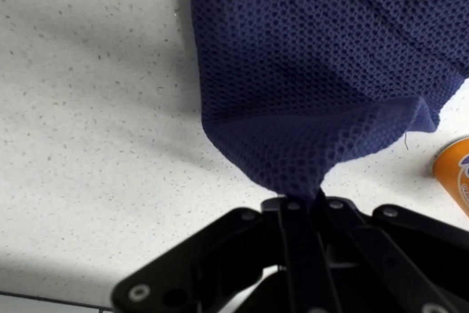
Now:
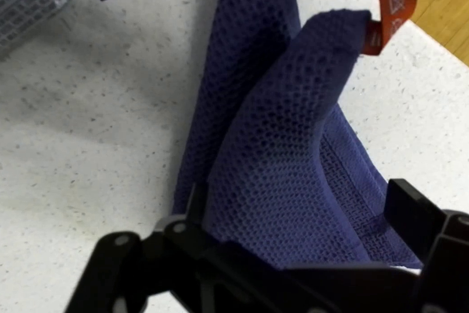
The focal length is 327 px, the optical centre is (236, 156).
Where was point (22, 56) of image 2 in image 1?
out of view
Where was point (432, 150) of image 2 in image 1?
out of view
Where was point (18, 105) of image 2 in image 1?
out of view
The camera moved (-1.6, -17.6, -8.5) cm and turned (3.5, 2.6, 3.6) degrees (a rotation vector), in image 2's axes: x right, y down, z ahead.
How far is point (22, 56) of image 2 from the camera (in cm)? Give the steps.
In image 1: out of view, so can't triangulate
Depth by eye ≈ 16.5 cm
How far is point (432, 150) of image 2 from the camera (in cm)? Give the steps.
In image 1: out of view, so can't triangulate
Depth by eye ≈ 26.1 cm
